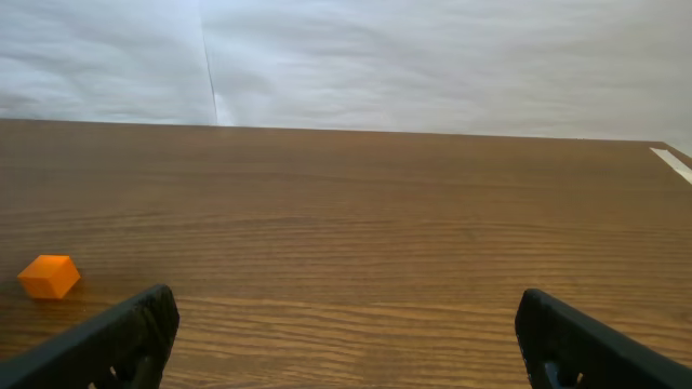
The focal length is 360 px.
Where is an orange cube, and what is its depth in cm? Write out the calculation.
Position in the image: (49, 276)
Opposite edges: (34, 260), (65, 293)
Size in pixels = sqrt((65 - 34)**2 + (293 - 260)**2) = 45 px
True size ~ 3.9 cm
Depth = focal length * true size / size in pixels = 360 * 3.9 / 45 = 31.2 cm
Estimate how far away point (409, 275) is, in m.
0.343
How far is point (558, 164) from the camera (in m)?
0.552
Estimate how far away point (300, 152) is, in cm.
55.6
